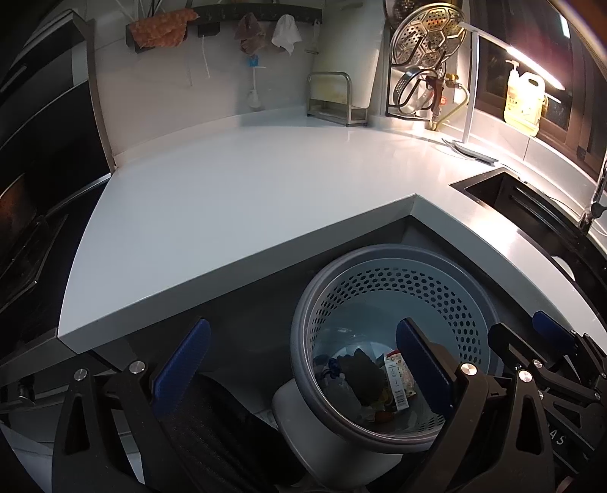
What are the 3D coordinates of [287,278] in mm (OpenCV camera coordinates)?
(-19, 29, 276)

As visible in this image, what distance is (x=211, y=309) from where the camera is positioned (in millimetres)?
240

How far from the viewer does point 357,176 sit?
0.330 metres

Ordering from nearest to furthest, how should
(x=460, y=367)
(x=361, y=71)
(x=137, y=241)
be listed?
(x=460, y=367) < (x=137, y=241) < (x=361, y=71)

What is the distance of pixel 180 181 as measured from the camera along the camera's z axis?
0.343 meters

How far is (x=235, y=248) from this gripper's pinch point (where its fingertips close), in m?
0.114

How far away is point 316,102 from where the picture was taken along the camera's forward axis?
67.6 centimetres

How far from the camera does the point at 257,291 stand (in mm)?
266

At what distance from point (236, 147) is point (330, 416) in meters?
0.508

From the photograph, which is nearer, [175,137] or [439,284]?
[439,284]

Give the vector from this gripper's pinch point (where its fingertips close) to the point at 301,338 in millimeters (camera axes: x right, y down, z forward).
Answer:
(-2, 51, 93)

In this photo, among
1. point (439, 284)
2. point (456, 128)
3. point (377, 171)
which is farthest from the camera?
point (456, 128)

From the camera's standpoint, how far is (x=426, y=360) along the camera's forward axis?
0.255ft

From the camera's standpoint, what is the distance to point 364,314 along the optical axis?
1.291ft

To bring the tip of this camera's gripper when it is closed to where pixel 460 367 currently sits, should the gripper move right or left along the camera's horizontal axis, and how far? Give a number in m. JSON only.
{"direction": "right", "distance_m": 0.058}

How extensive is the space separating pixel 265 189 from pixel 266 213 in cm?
6.1

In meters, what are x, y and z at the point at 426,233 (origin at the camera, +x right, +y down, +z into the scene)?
(0.191, -0.033, 0.327)

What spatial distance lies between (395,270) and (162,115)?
0.708 m

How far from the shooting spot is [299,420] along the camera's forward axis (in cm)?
36.7

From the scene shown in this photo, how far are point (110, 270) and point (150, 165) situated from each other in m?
0.367

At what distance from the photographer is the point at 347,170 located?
0.348m

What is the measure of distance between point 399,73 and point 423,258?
561 mm

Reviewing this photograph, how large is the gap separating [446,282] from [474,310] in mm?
62

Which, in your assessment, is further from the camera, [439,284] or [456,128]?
[456,128]

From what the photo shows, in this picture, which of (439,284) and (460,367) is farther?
(439,284)

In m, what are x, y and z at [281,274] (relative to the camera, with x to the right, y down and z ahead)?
(-0.026, 0.024, 0.268)

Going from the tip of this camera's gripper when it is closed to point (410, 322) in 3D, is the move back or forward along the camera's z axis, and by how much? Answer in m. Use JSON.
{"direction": "back", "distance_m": 0.030}
